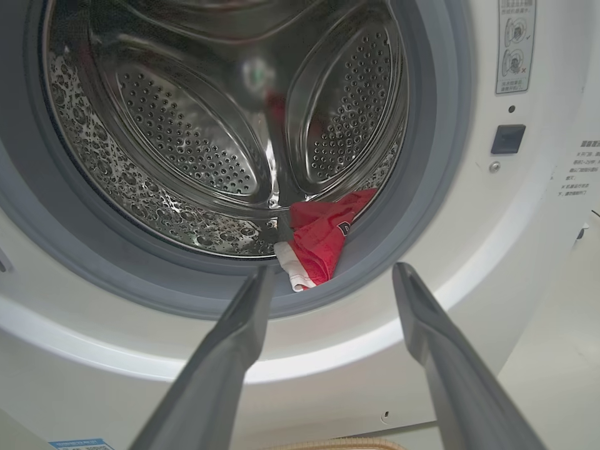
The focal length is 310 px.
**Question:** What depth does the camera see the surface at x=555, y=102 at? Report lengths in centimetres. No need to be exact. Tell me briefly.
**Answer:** The surface at x=555, y=102 sits about 19 centimetres away.

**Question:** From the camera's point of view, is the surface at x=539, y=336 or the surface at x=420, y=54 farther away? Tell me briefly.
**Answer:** The surface at x=539, y=336, it's more distant.

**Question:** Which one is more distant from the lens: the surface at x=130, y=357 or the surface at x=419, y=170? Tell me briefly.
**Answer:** My answer is the surface at x=130, y=357.

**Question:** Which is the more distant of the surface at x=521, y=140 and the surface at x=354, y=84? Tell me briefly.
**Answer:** The surface at x=354, y=84.

